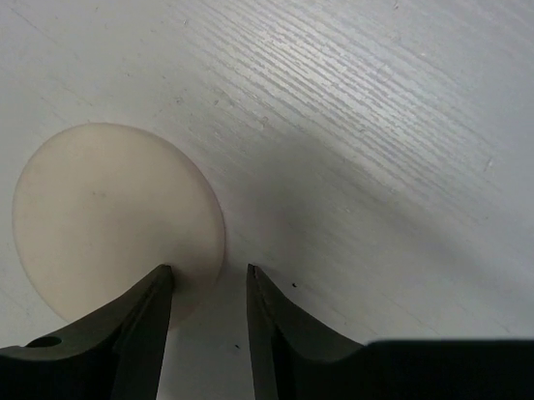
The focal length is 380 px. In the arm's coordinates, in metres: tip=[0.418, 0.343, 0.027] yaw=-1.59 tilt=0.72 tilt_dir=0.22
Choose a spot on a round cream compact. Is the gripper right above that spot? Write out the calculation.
Round cream compact: at (108, 222)
Spot straight below the gripper: (211, 271)
Offset right in the image ≈ -0.044 m
Offset up in the image ≈ 0.018 m
Image right, in the arm's axes = (cos(yaw), sin(yaw)) = (cos(-1.59), sin(-1.59)) = (-0.019, -1.000)
Image up, in the arm's axes = (-sin(yaw), cos(yaw)) = (1.000, -0.019)
Move = offset right * image right + offset up * image up = -0.044 * (-0.019, -1.000) + 0.018 * (1.000, -0.019) = (0.019, 0.044) m
Target = tip + move = (0.418, 0.343) + (0.019, 0.044) = (0.437, 0.387) m
Distance to move = sqrt(0.019^2 + 0.044^2) = 0.048 m
Lined up (within 0.02 m)? 0.048 >= 0.02, so no
